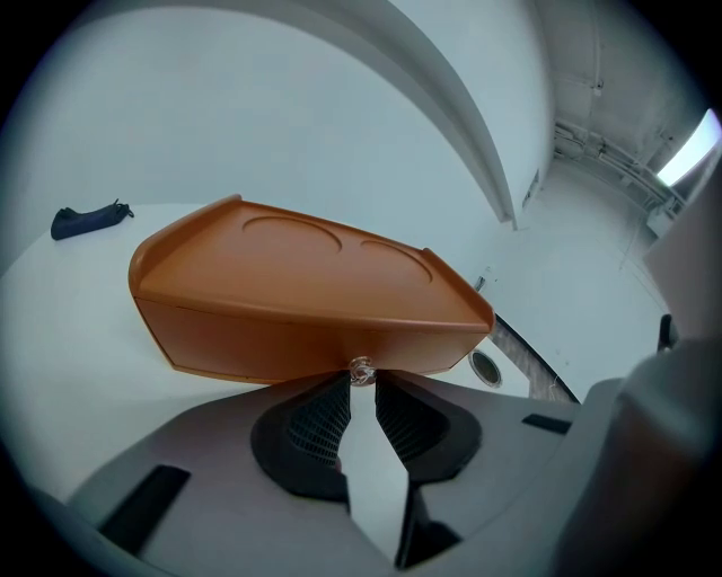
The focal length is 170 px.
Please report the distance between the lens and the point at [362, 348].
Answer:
~10.0 cm.
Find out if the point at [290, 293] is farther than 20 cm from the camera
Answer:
No.
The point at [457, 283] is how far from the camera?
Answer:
~16.8 cm.
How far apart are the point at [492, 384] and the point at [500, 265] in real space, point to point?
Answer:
~318.5 cm.
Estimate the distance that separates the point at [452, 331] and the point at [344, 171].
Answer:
~67.8 cm.
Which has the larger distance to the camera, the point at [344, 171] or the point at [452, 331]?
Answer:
The point at [344, 171].
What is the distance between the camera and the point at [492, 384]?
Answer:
~17.4 cm.
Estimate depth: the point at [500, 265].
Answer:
~242.6 cm.
